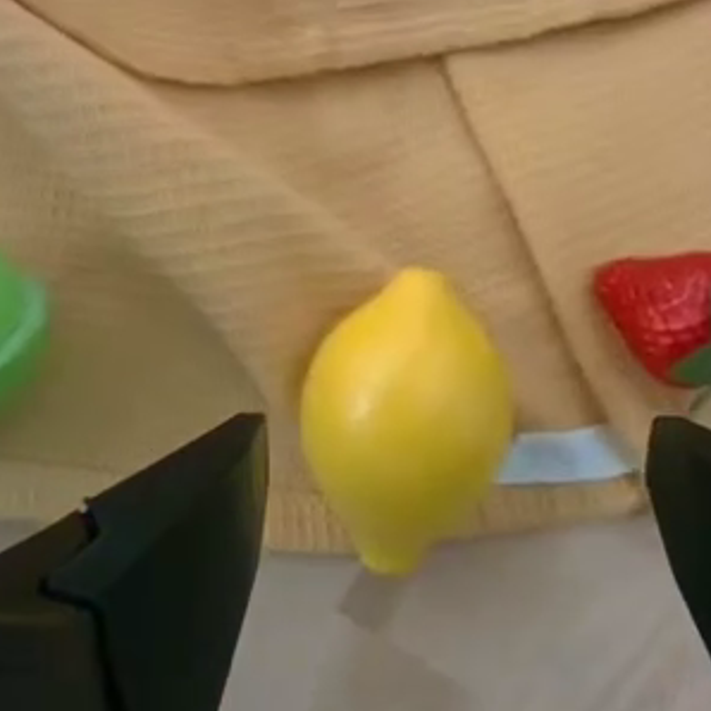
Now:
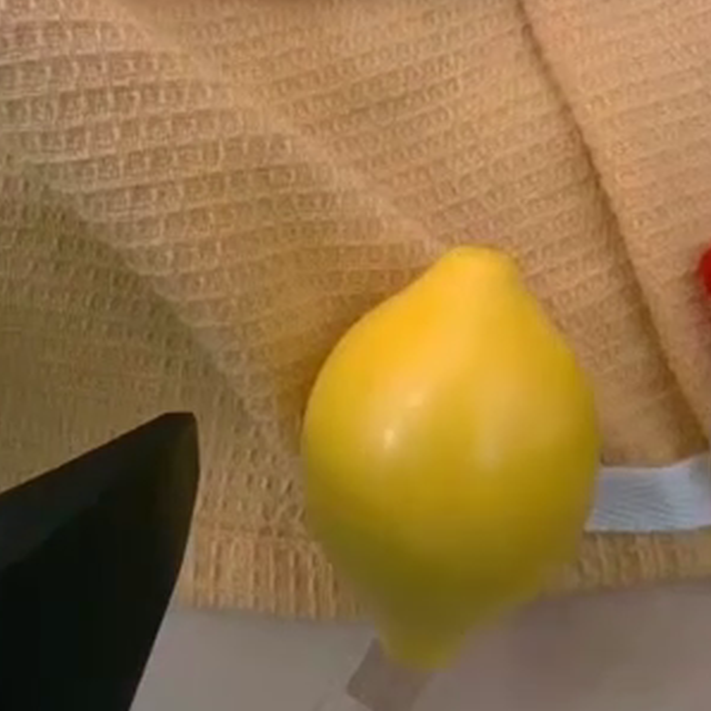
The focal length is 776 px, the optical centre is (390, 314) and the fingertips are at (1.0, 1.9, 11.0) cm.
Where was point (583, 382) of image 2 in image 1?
[502, 369]
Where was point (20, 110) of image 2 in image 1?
[105, 183]
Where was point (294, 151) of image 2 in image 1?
[292, 205]
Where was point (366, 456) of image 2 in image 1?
[348, 429]
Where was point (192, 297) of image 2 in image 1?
[221, 308]
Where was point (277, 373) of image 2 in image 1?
[282, 363]
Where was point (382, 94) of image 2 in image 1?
[355, 162]
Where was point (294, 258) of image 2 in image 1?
[293, 281]
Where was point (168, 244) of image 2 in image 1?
[204, 271]
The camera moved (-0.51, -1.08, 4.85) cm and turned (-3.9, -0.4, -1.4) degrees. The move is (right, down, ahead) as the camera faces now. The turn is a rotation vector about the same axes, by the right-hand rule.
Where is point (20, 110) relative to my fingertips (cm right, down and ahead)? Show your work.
Match in image 1: (105, 183)
Lens distortion: small
Without the rotation = (105, 183) rotated by (3.9, 0.4, 1.4) degrees = (111, 121)
Parallax in x = 111 - 20 = 91 px
Pixels from centre = 111 - 390 = -279 px
Depth = (focal length * move right - pixels from centre * move ahead) / parallax = (776 * (-0.51) - (-279) * 4.85) / 91 = (-395.76 - (-1353.15)) / 91 = 957.39 / 91 = 10.5 cm
Right of the camera = (x - centre x) * depth / focal length = (20 - 390) * 10.5 / 776 = -5.0 cm
Down from the camera = (y - centre y) * depth / focal length = (110 - 314) * 10.5 / 776 = -2.8 cm
From the fingertips = (right, down, depth) - fingertips = (-5.0, -2.8, 10.5) - (1.0, 1.9, 11.0) = (-6.0, -4.7, -0.5) cm
If I closed now, would that point be between the fingertips? no
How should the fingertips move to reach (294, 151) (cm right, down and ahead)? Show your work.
Match in image 1: (292, 205)
Lens distortion: small
Without the rotation = (292, 205) rotated by (3.9, 0.4, 1.4) degrees = (300, 148)
Parallax in x = 300 - 294 = 6 px, too small to triangulate
Estimated depth: about 11.6 cm
Right of the camera = (x - centre x) * depth / focal length = (294 - 390) * 11.6 / 776 = -1.4 cm
Down from the camera = (y - centre y) * depth / focal length = (151 - 314) * 11.6 / 776 = -2.4 cm
From the fingertips = (right, down, depth) - fingertips = (-1.4, -2.4, 11.6) - (1.0, 1.9, 11.0) = (-2.4, -4.3, 0.6) cm
If I closed now, would that point be between the fingertips? no
